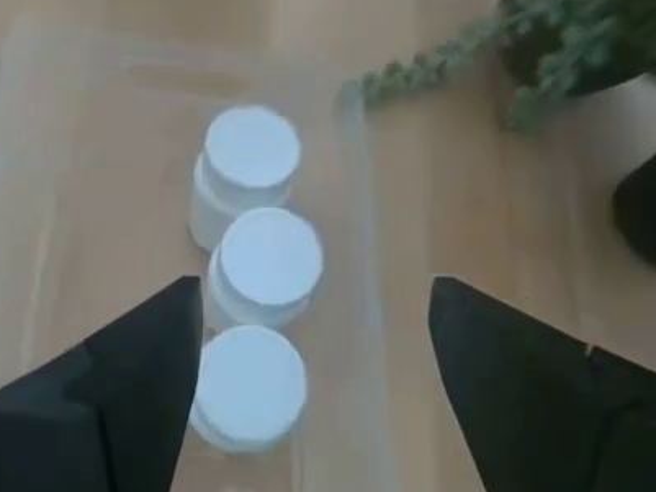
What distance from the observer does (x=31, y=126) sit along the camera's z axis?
0.242m

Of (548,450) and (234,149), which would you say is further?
(234,149)

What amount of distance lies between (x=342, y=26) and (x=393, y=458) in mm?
242

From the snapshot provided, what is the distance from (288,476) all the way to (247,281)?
0.100m

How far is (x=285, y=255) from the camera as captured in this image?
0.579ft

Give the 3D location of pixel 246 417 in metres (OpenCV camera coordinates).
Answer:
(-0.025, 0.051, 0.156)

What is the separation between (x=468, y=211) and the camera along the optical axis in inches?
11.61

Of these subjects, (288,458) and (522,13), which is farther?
(522,13)

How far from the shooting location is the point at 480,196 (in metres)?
0.300

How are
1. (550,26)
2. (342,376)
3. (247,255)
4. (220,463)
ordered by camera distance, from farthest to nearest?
(550,26)
(342,376)
(220,463)
(247,255)

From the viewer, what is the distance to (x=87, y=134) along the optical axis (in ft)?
0.816

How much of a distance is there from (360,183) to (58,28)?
7.31 inches

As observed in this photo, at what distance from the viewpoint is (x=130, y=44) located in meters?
0.274

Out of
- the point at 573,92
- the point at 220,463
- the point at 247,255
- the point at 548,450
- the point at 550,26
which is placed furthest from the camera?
the point at 573,92

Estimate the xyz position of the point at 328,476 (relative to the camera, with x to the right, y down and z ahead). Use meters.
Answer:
(-0.001, 0.098, 0.227)

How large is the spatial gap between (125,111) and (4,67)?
67 millimetres

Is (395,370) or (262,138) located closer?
(262,138)

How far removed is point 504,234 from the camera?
296 mm

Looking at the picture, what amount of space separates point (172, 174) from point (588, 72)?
0.222 m

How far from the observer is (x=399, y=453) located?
239 mm

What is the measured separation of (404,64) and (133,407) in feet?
0.959

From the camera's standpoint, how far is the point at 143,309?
0.086 metres

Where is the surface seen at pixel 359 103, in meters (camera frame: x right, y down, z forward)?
(0.017, -0.081, 0.301)
